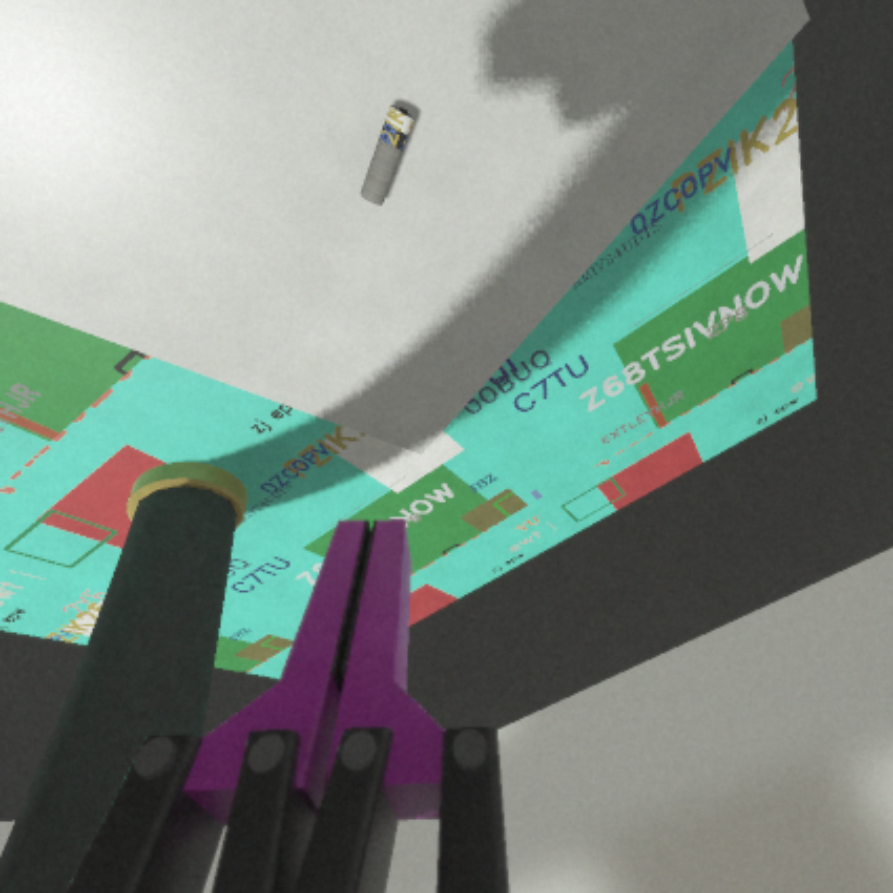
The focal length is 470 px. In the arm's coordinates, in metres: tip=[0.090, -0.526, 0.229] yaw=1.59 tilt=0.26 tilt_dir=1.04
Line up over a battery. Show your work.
Battery: pixel (387, 154)
Spot straight below the gripper: (337, 184)
Offset right in the image ≈ 0.030 m
Offset up in the image ≈ 0.018 m
Image right, in the arm's axes = (cos(yaw), sin(yaw)) = (cos(1.59), sin(1.59)) = (-0.019, 1.000)
Image up, in the arm's axes = (-sin(yaw), cos(yaw)) = (-1.000, -0.019)
Move = offset right × image right + offset up × image up = 0.030 × (-0.019, 1.000) + 0.018 × (-1.000, -0.019) = (-0.019, 0.030) m
Target = tip + move = (0.090, -0.526) + (-0.019, 0.030) = (0.071, -0.496) m
Length of the move = √((-0.019)² + 0.030²) = 0.036 m
Lined up already (within 0.02 m)? 0.036 ≥ 0.02, so no
